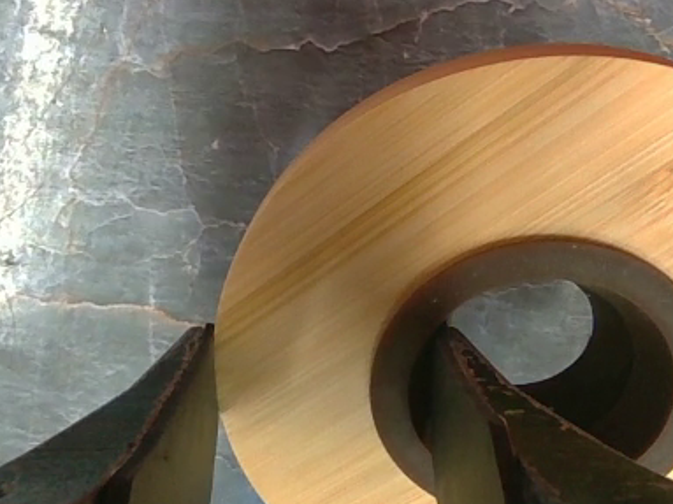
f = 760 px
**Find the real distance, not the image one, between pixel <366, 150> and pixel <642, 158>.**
About 43 millimeters

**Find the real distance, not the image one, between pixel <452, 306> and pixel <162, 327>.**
About 94 millimeters

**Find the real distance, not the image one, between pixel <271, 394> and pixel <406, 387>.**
About 24 millimeters

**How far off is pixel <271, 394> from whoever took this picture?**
About 136 millimeters

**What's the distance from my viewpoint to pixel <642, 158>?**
About 119 millimeters

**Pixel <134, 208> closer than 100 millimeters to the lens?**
No

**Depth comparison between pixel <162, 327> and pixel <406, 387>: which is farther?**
Pixel <162, 327>

